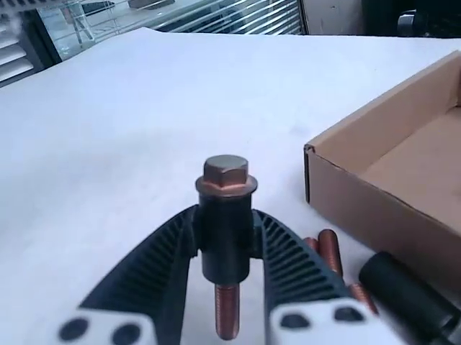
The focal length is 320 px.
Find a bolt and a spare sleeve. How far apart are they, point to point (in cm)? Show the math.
Bolt: pixel (225, 176), depth ≈ 11.8 cm
Spare sleeve: pixel (397, 287), depth ≈ 16.3 cm
Gap in the image plane ≈ 10.1 cm
Depth gap = 16.3 − 11.8 = 4.5 cm
Total distance = √(gap in the image plane² + depth gap²) = √(10.1² + 4.5²) = 11.1 cm
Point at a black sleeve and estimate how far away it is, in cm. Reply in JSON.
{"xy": [224, 244], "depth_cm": 12.4}
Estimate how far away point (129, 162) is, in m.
0.310
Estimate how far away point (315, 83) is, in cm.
38.7
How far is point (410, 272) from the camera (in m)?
0.170
